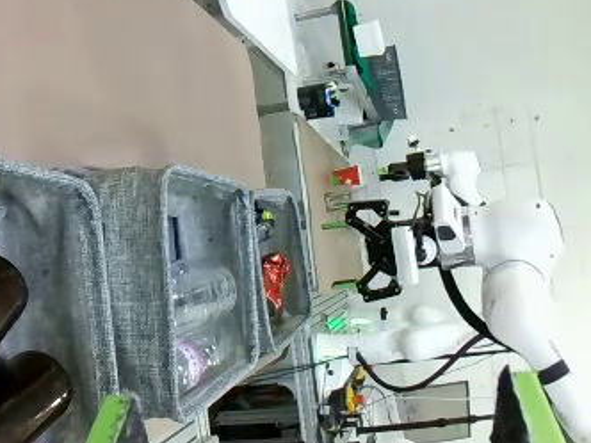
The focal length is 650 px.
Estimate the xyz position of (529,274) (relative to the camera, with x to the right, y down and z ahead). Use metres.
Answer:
(0.322, 0.071, 0.845)

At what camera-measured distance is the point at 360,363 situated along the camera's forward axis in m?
2.113

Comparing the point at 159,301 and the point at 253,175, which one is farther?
the point at 253,175

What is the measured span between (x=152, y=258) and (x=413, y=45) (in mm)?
3210

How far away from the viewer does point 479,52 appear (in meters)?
3.355

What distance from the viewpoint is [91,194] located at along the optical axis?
1.453 ft

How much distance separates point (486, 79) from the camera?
10.956ft

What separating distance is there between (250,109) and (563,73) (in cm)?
259.6

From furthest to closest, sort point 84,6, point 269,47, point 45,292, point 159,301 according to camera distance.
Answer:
1. point 269,47
2. point 84,6
3. point 159,301
4. point 45,292

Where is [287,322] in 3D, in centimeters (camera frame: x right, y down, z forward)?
(-1.1, 16.5, 104.4)

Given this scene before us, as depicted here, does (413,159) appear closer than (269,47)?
No

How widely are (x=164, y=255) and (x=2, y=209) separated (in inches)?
5.27

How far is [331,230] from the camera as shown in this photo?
245.0 centimetres

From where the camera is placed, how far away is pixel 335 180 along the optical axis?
258.8 cm

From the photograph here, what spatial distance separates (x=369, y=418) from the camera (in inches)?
100.08

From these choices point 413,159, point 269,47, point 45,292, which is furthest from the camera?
point 413,159

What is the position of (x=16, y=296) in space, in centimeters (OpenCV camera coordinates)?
(-17.4, 4.8, 37.8)

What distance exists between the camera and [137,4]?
2.506ft

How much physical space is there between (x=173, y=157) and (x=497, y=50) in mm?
2933

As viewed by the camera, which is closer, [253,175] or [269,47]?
[253,175]

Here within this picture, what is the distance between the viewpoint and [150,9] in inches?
31.27

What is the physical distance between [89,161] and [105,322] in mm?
218

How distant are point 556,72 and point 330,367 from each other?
2.135m
